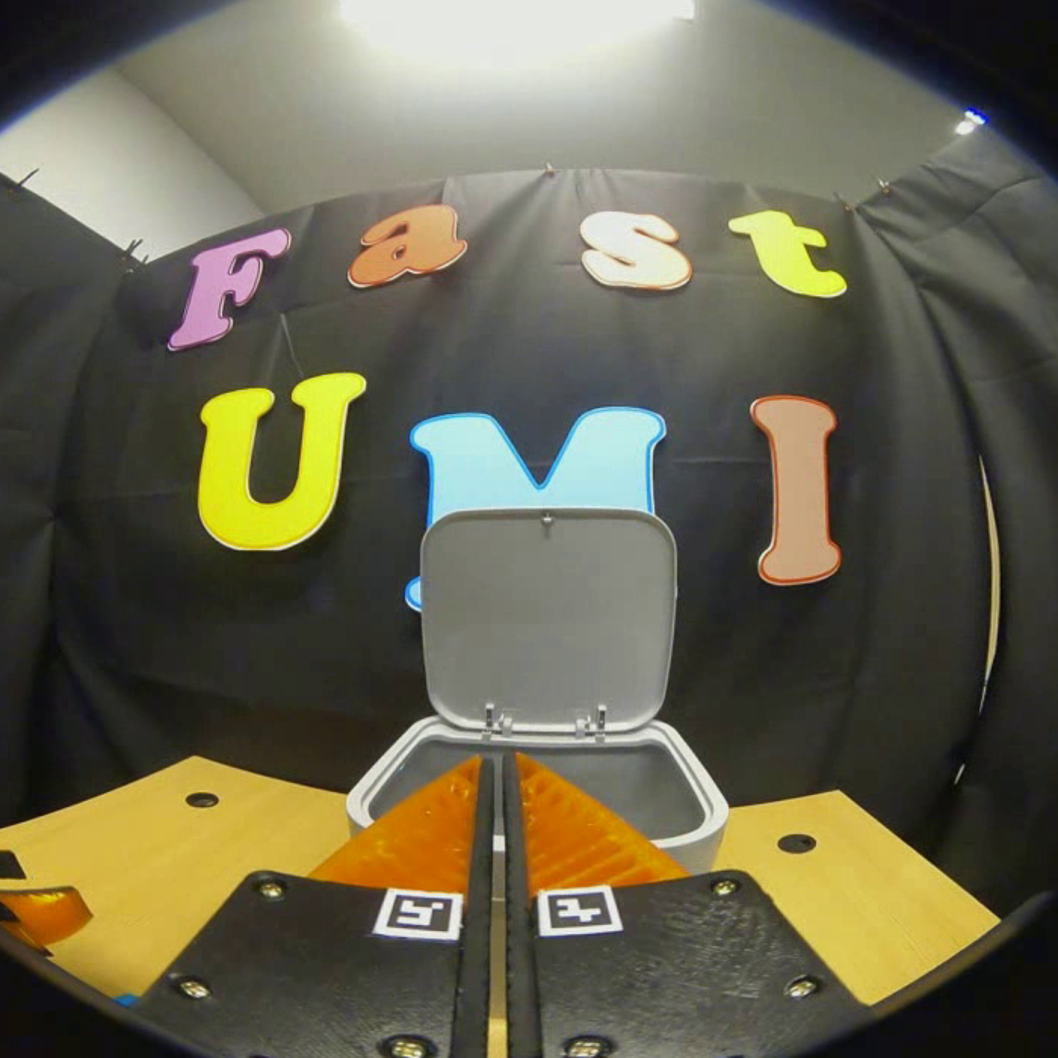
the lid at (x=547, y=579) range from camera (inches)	13.7
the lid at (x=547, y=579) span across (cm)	19.1
